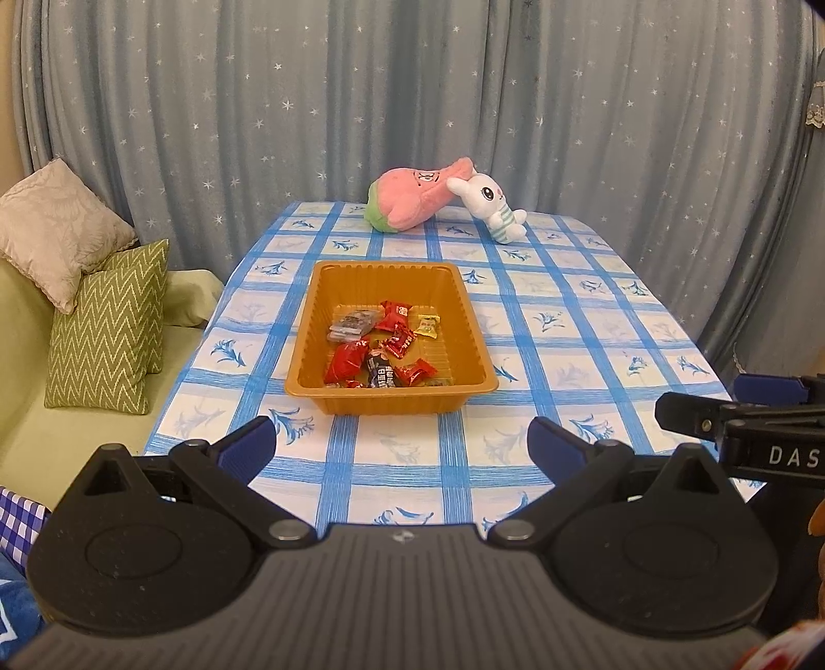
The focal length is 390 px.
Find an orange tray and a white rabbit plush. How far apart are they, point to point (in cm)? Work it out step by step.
Orange tray: pixel (342, 287), depth ≈ 58.3 cm
White rabbit plush: pixel (482, 196), depth ≈ 73.4 cm
Gap in the image plane ≈ 32.5 cm
Depth gap = 73.4 - 58.3 = 15.1 cm
Straight-line distance = sqrt(gap in the image plane^2 + depth gap^2) = sqrt(32.5^2 + 15.1^2) = 35.8 cm
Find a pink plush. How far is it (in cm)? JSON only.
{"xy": [405, 196], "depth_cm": 75.0}
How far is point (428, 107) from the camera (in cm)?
90.3
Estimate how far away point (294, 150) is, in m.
0.932
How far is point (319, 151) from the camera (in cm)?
93.0
